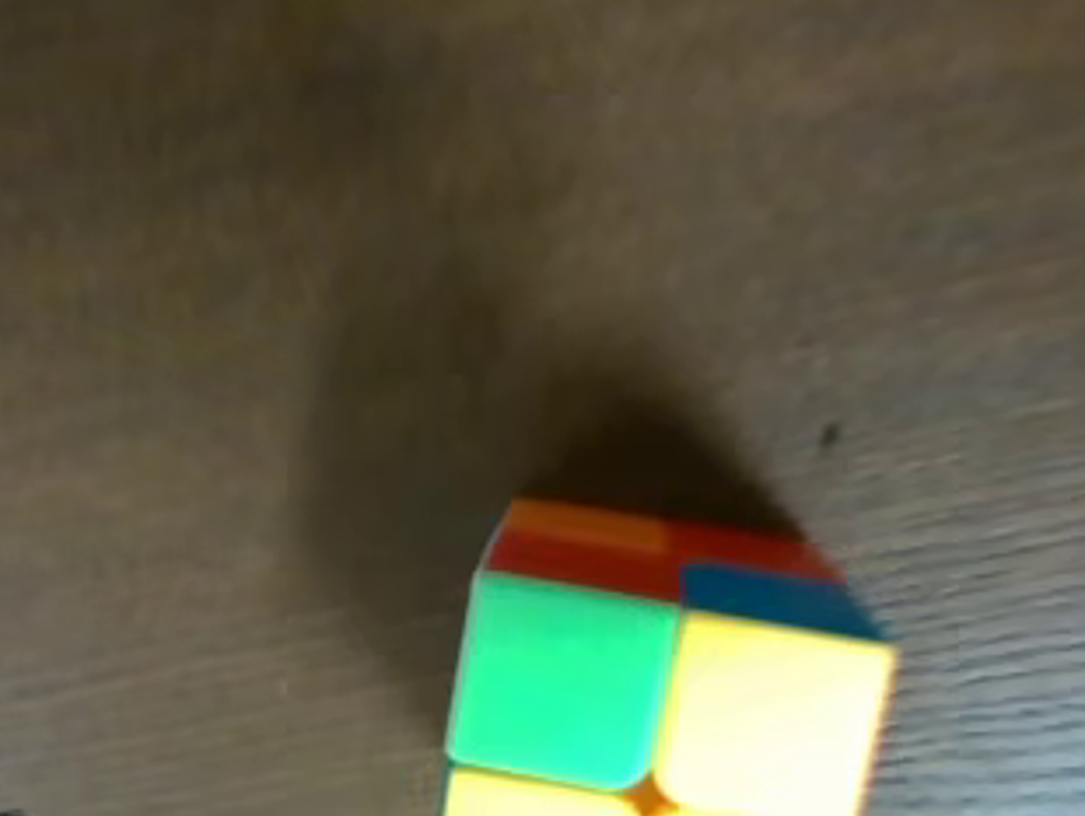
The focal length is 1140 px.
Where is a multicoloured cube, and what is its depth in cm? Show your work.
Position in the image: (677, 653)
Endpoints: (453, 715), (864, 786)
Size in the image = sqrt((864 - 453)^2 + (786 - 715)^2) = 417 px
True size ≈ 4.9 cm
Distance = focal length * true size / size in the image = 1140 * 4.9 / 417 = 13.4 cm
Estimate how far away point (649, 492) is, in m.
0.180
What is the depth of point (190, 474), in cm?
18.6
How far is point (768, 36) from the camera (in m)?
0.167
